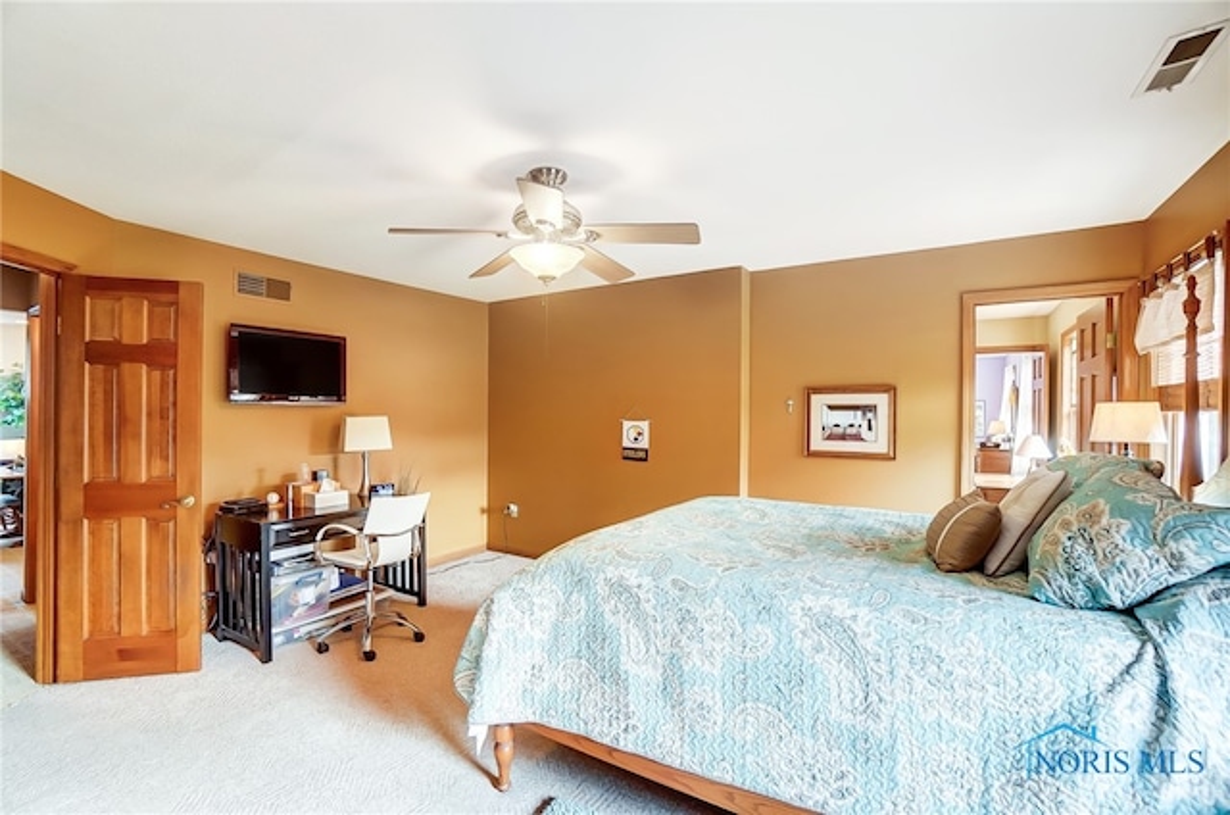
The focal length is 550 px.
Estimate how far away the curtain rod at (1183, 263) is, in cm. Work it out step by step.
Edges: (1140, 291), (1222, 238)
Actual span ~ 44.1 cm
Apparent span = sqrt((1222 - 1140)**2 + (291 - 238)**2) = 98 px
Distance = focal length * actual span / apparent span = 550 * 44.1 / 98 = 247.5 cm
